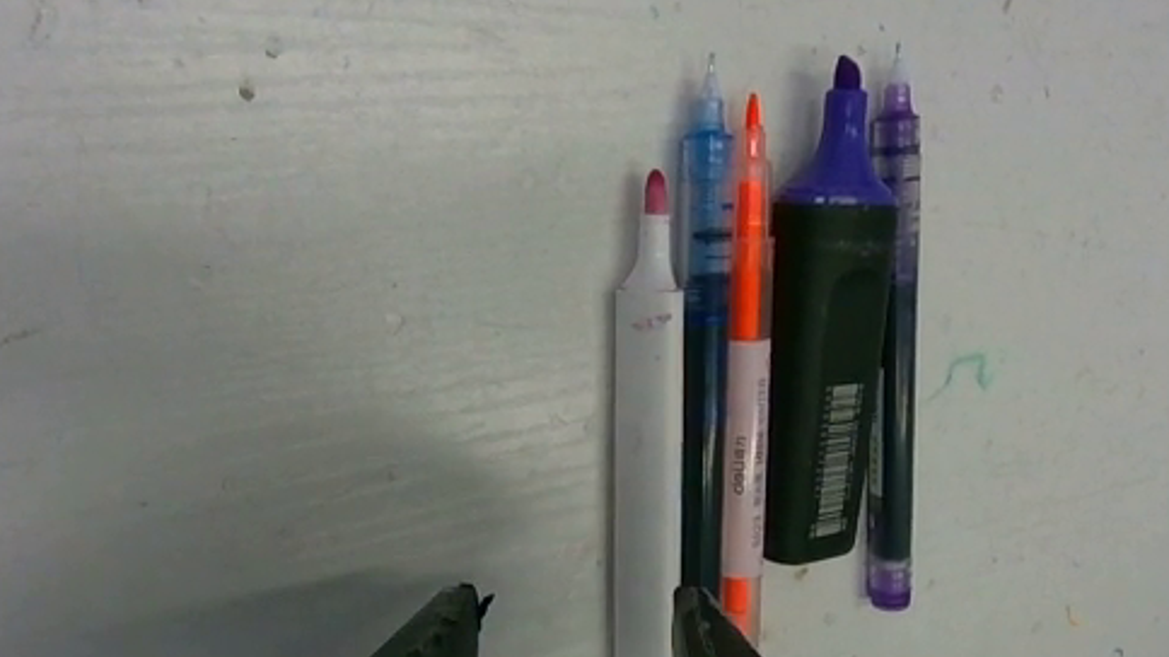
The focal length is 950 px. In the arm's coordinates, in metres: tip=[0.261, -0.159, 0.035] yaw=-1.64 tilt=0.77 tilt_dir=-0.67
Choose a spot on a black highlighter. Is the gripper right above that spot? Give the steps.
Black highlighter: at (832, 218)
Going straight down, the gripper lands at: (519, 553)
Offset right in the picture ≈ 0.058 m
Offset up in the picture ≈ 0.059 m
Picture right, in the arm's axes = (cos(yaw), sin(yaw)) = (cos(-1.64), sin(-1.64)) = (-0.069, -0.998)
Picture up, in the arm's axes = (-sin(yaw), cos(yaw)) = (0.998, -0.069)
Move = offset right × picture right + offset up × picture up = 0.058 × (-0.069, -0.998) + 0.059 × (0.998, -0.069) = (0.055, -0.062) m
Target = tip + move = (0.261, -0.159) + (0.055, -0.062) = (0.316, -0.221) m
Distance to move = √(0.055² + (-0.062)²) = 0.083 m
Lined up (within 0.02 m)? 0.083 ≥ 0.02, so no
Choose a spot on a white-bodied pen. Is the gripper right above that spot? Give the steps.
White-bodied pen: at (650, 303)
Going straight down, the gripper lands at: (519, 553)
Offset right in the picture ≈ 0.024 m
Offset up in the picture ≈ 0.045 m
Picture right, in the arm's axes = (cos(yaw), sin(yaw)) = (cos(-1.64), sin(-1.64)) = (-0.069, -0.998)
Picture up, in the arm's axes = (-sin(yaw), cos(yaw)) = (0.998, -0.069)
Move = offset right × picture right + offset up × picture up = 0.024 × (-0.069, -0.998) + 0.045 × (0.998, -0.069) = (0.043, -0.027) m
Target = tip + move = (0.261, -0.159) + (0.043, -0.027) = (0.304, -0.186) m
Distance to move = √(0.043² + (-0.027)²) = 0.051 m
Lined up (within 0.02 m)? 0.051 ≥ 0.02, so no
